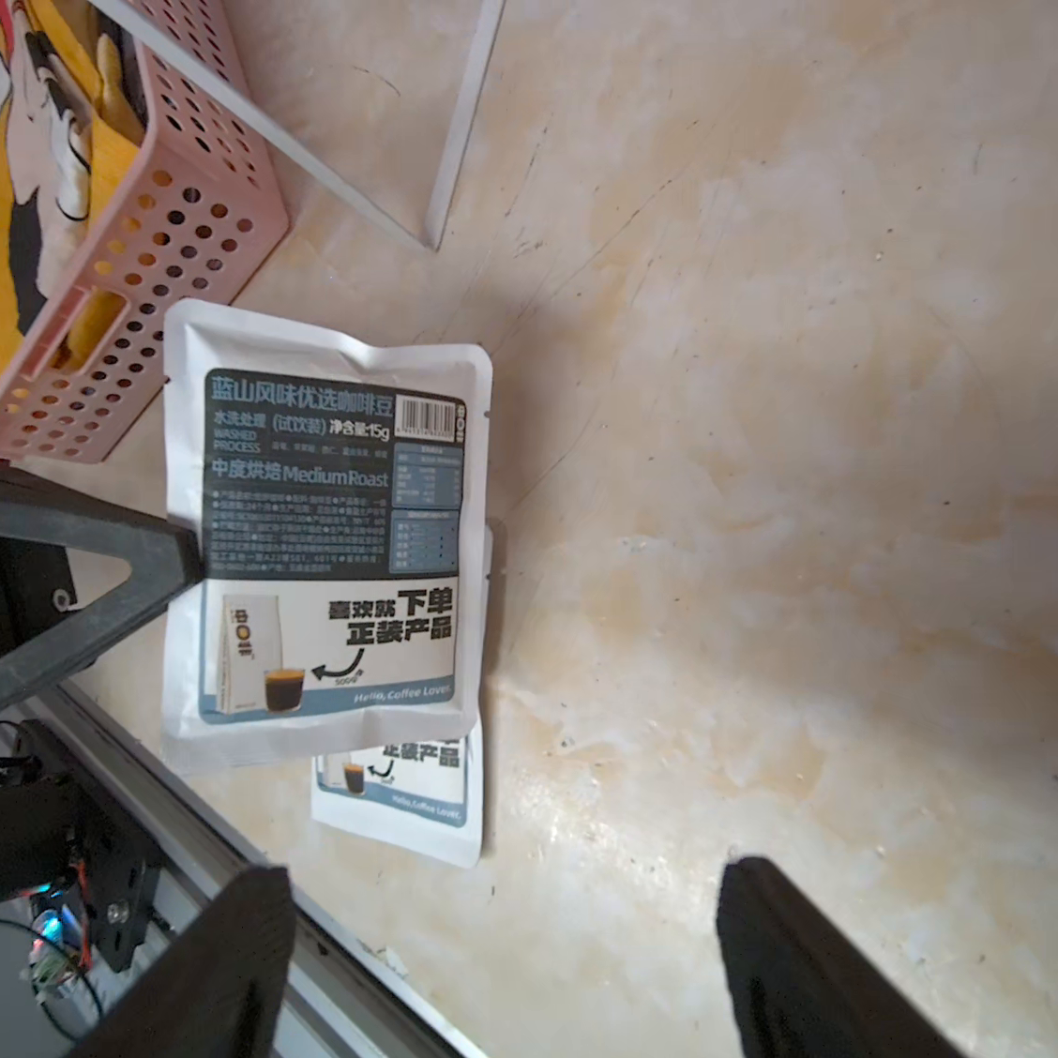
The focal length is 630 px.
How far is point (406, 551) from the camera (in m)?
0.207
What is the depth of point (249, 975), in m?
0.087
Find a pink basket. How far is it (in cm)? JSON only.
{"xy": [193, 220], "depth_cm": 32.9}
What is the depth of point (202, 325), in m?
0.172
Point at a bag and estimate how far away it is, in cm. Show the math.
Location: (324, 435)
Endpoints: (199, 536), (485, 538)
Span in pixels = √((485 - 199)² + (538 - 536)²) = 286 px
True span ≈ 9.1 cm
Distance from the camera = focal length · true span / span in pixels = 630 · 9.1 / 286 = 20.0 cm
